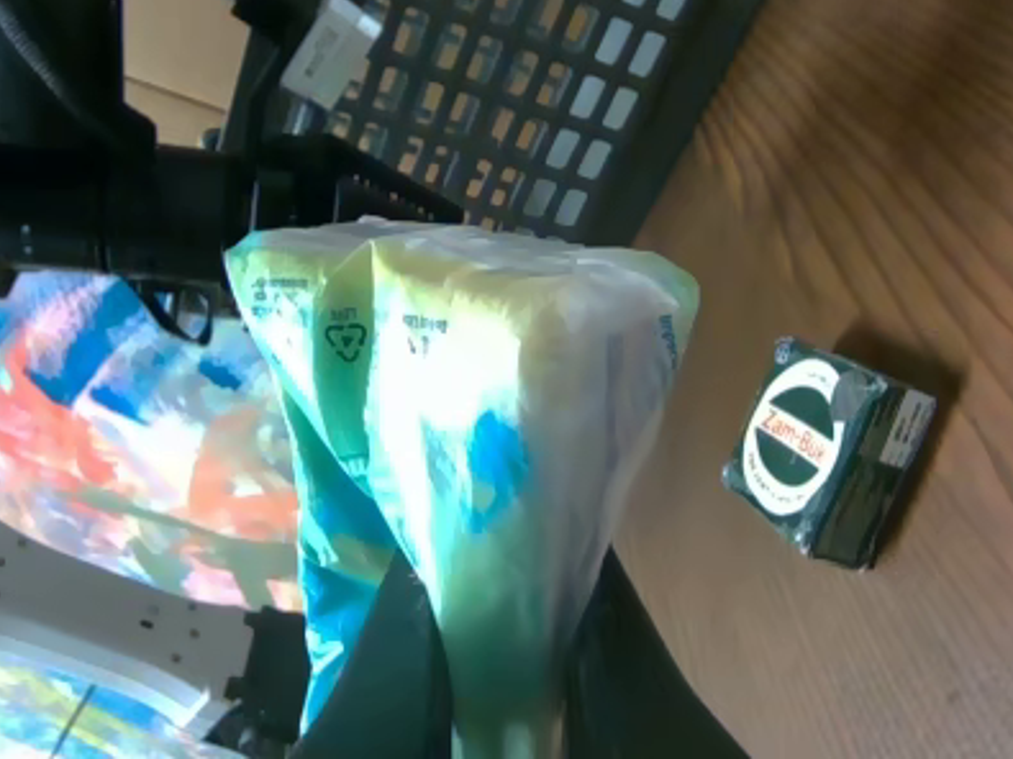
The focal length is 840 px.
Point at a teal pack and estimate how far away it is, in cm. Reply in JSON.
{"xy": [529, 408], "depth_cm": 7.1}
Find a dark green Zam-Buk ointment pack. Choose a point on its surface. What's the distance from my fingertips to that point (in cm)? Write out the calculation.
Where the fingertips would meet: at (478, 599), depth ≈ 9.5 cm
Dark green Zam-Buk ointment pack: at (821, 465), depth ≈ 27.1 cm
Ahead = object depth − fingertip depth = 27.1 − 9.5 = 17.6 cm
Right of the fingertips ≈ 11.2 cm
Down from the fingertips ≈ 2.1 cm
Total distance = √(ahead² + right² + down²) = √(17.6² + 11.2² + 2.1²) = 21.0 cm
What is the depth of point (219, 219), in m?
0.33
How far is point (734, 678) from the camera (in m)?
0.32
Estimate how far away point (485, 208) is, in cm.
53.8
